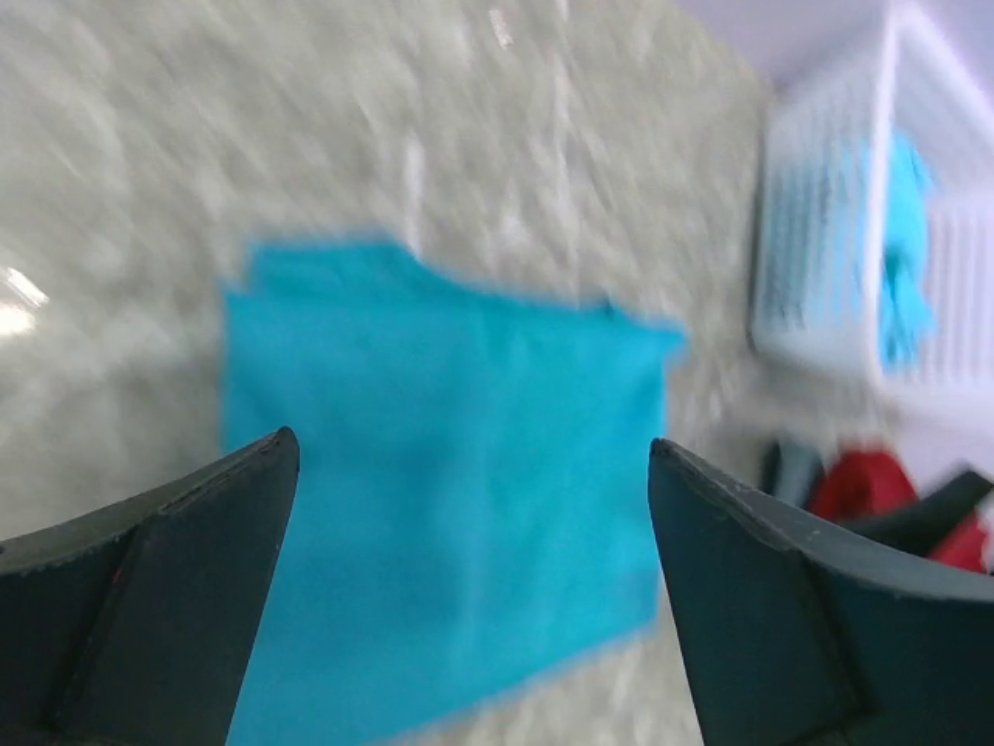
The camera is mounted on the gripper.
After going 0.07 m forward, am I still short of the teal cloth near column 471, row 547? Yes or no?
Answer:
no
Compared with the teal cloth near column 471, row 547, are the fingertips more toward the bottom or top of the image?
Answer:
top
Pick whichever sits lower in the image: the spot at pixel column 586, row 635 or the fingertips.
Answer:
the spot at pixel column 586, row 635
